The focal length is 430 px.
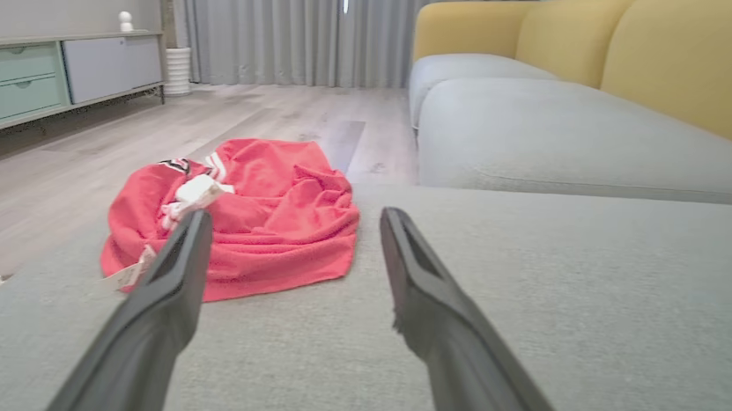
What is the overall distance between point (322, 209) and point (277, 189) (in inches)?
3.08

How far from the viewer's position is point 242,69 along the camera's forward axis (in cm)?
378.0

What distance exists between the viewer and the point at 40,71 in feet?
5.796

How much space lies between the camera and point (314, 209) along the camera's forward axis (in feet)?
1.342

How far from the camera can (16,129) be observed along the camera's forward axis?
81.59 inches

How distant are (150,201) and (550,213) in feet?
1.282

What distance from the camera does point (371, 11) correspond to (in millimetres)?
3561

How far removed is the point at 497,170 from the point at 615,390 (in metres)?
0.515

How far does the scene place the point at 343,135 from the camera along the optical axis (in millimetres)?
2236

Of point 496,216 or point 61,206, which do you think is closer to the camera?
point 496,216

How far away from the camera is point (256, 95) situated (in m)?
3.255

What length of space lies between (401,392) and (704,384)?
0.166 m

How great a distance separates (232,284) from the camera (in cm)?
30.7

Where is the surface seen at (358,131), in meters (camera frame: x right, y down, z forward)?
(-0.041, -0.397, 2.316)

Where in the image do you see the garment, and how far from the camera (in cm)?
(249, 218), 36.6 cm

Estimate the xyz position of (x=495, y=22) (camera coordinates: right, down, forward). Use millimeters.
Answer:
(777, -1116, 2713)

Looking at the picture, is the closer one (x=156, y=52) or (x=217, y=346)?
(x=217, y=346)

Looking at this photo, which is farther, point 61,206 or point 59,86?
point 59,86
